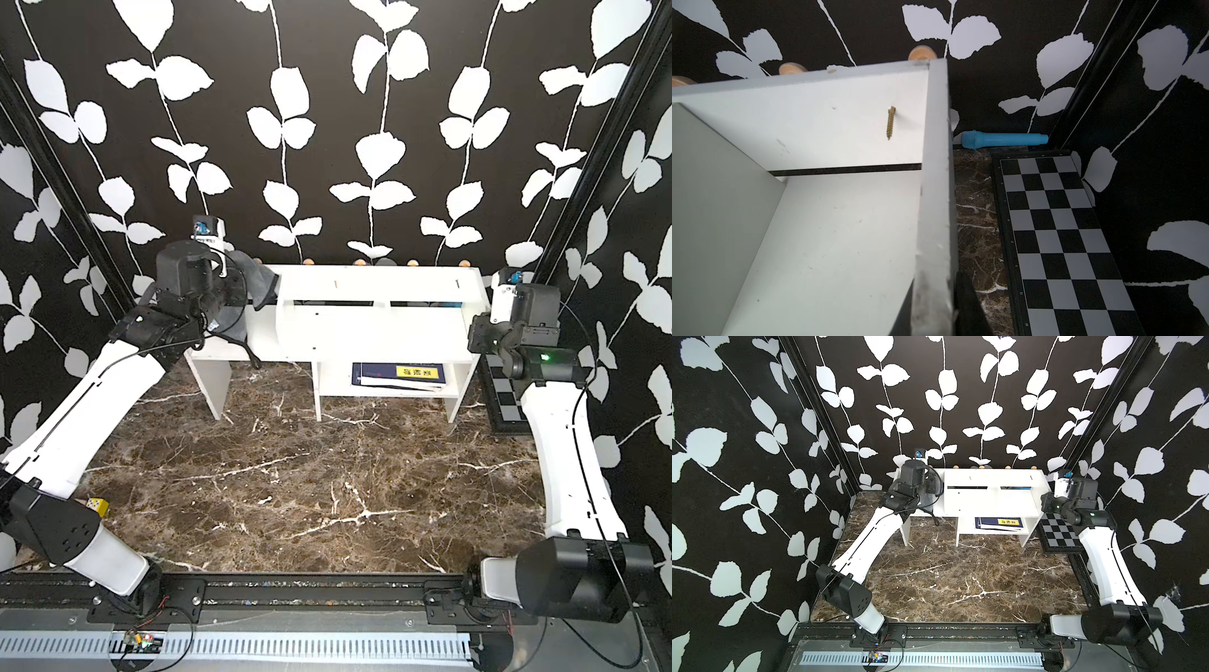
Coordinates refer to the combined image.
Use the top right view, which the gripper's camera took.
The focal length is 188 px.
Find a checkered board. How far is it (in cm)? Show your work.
Position in the image: (1059, 232)
Opposite edges: (1004, 254), (1105, 239)
Span in pixels = sqrt((1105 - 1004)**2 + (254 - 239)**2) = 102 px
True span ~ 18.2 cm
Distance from the camera = focal length * true span / span in pixels = 188 * 18.2 / 102 = 33.5 cm
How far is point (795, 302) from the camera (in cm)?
15.7
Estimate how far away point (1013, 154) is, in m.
0.452
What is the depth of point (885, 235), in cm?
18.0
